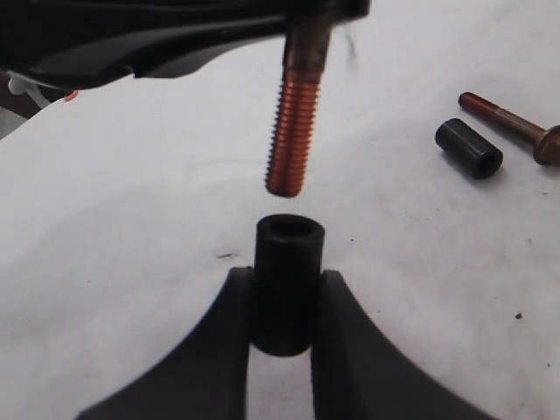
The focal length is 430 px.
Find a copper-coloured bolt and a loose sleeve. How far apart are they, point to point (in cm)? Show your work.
Copper-coloured bolt: pixel (297, 131), depth ≈ 11.0 cm
Loose sleeve: pixel (470, 147), depth ≈ 21.9 cm
Difference across the image ≈ 9.1 cm
Depth difference = 21.9 - 11.0 = 10.9 cm
Distance = √(difference across the image² + depth difference²) = √(9.1² + 10.9²) = 14.2 cm
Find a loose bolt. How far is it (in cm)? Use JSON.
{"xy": [516, 127], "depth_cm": 22.2}
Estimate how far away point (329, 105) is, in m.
0.316
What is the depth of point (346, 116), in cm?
29.9
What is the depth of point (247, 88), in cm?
38.2
